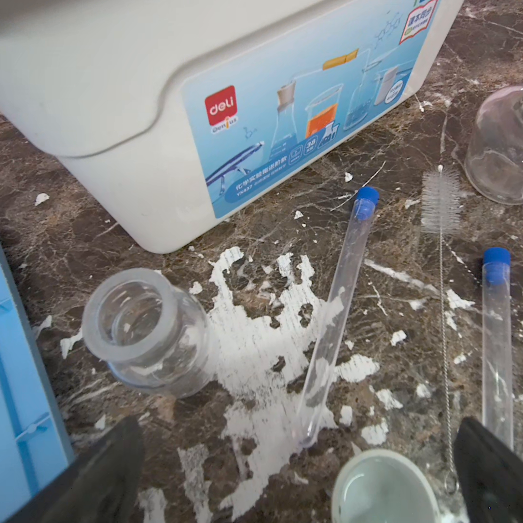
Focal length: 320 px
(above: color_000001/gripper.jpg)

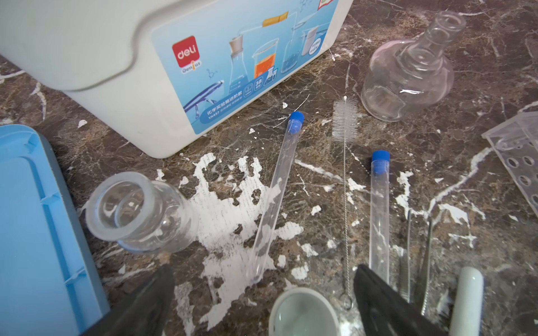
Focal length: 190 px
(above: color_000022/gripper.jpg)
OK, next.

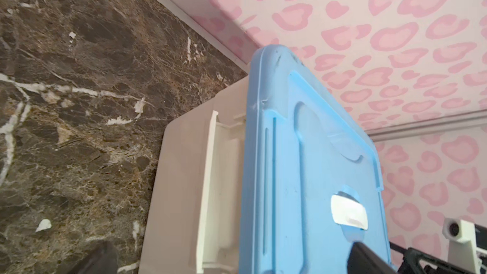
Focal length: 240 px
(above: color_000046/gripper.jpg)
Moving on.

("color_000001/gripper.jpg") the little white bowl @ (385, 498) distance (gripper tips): 8.5 cm
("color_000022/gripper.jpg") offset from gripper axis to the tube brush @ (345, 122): right by 9.2 cm; up by 3.8 cm
